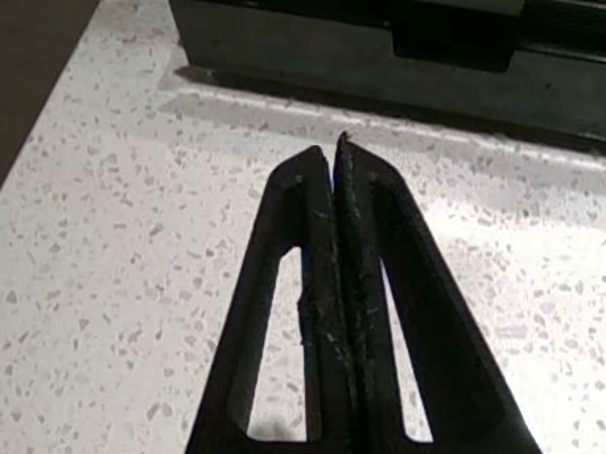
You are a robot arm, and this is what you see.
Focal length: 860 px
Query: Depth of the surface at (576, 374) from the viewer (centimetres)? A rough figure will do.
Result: I'd estimate 29 centimetres.
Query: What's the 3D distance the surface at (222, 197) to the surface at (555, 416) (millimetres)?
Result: I get 145 millimetres.
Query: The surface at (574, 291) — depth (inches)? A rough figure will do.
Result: About 12 inches.
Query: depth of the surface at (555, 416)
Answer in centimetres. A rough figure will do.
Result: About 29 centimetres.
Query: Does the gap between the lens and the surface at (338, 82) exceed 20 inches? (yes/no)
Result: no
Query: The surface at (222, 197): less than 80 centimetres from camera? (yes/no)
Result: yes
